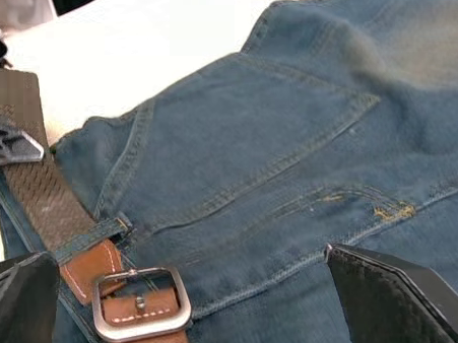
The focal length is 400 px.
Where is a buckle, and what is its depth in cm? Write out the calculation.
Position in the image: (154, 328)
Opposite edges: (94, 313), (186, 293)
Size in pixels = sqrt((186 - 94)^2 + (313 - 293)^2) = 94 px
Real size ≈ 4.0 cm
Distance from the camera = focal length * real size / size in pixels = 400 * 4.0 / 94 = 17.0 cm
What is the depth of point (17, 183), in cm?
24.4
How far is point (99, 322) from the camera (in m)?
0.164
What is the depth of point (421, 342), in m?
0.066
